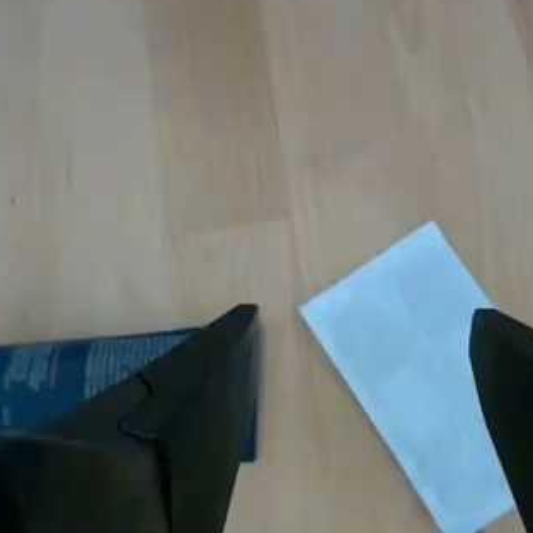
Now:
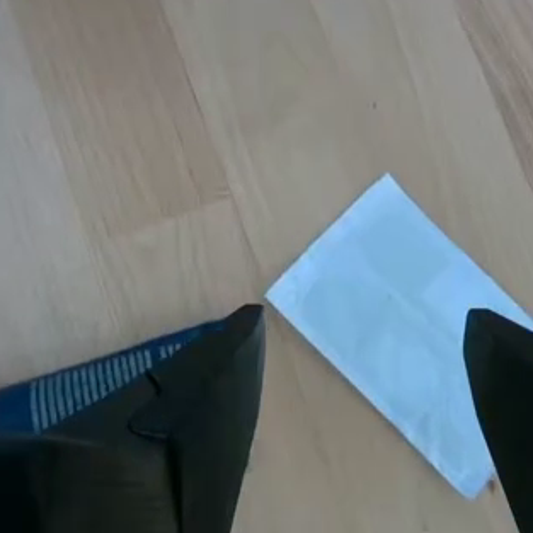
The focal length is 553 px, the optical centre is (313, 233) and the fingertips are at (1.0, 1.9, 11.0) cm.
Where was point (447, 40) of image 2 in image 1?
[515, 108]
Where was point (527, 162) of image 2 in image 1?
out of view
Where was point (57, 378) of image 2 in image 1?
[113, 343]
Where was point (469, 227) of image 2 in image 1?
[504, 284]
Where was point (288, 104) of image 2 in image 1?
[356, 147]
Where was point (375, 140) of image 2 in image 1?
[429, 190]
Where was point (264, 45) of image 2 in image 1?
[345, 94]
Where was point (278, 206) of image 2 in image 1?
[329, 234]
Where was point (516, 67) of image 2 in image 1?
out of view
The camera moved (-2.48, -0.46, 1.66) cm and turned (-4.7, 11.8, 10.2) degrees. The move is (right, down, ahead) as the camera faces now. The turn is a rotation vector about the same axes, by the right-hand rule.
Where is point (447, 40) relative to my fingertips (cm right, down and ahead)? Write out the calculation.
In image 1: (515, 108)
Lens distortion: small
Without the rotation = (515, 108) rotated by (4.7, -11.8, -10.2) degrees = (369, 43)
Parallax in x = 369 - 447 = -78 px
Pixels from centre = 369 - 313 = 56 px
Depth = (focal length * move right - pixels from centre * move ahead) / parallax = (553 * (-2.48) - 56 * 1.66) / (-78) = (-1371.44 - 92.96) / (-78) = -1464.4 / (-78) = 18.8 cm
Right of the camera = (x - centre x) * depth / focal length = (447 - 313) * 18.8 / 553 = 4.6 cm
Down from the camera = (y - centre y) * depth / focal length = (40 - 233) * 18.8 / 553 = -6.6 cm
From the fingertips = (right, down, depth) - fingertips = (4.6, -6.6, 18.8) - (1.0, 1.9, 11.0) = (3.6, -8.5, 7.8) cm
Between the fingers? no
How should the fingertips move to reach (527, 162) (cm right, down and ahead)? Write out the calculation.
In image 1: out of view, so can't triangulate
Depth by eye ~ 18.5 cm
Right of the camera = (x - centre x) * depth / focal length = (527 - 313) * 18.5 / 553 = 7.2 cm
Down from the camera = (y - centre y) * depth / focal length = (162 - 233) * 18.5 / 553 = -2.4 cm
From the fingertips = (right, down, depth) - fingertips = (7.2, -2.4, 18.5) - (1.0, 1.9, 11.0) = (6.2, -4.3, 7.5) cm
Between the fingers? no
